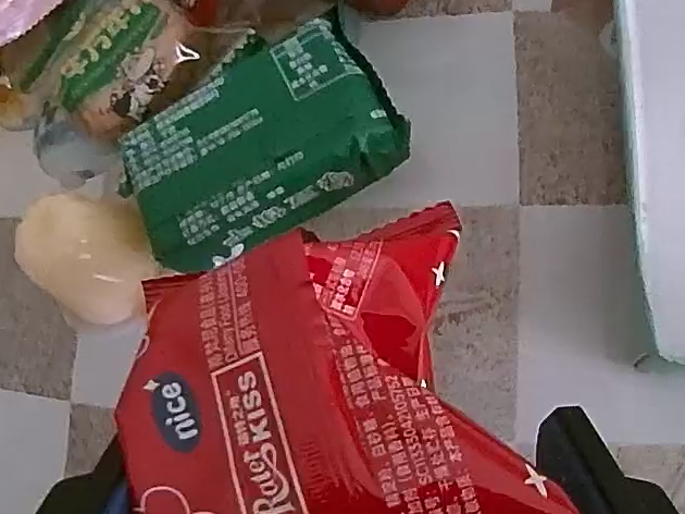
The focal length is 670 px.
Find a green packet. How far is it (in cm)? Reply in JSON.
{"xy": [293, 124], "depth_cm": 16.5}
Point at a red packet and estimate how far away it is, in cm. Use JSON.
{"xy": [316, 508], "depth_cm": 7.8}
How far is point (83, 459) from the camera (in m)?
0.18
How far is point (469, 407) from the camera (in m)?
0.16
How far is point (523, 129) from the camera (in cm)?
17.2
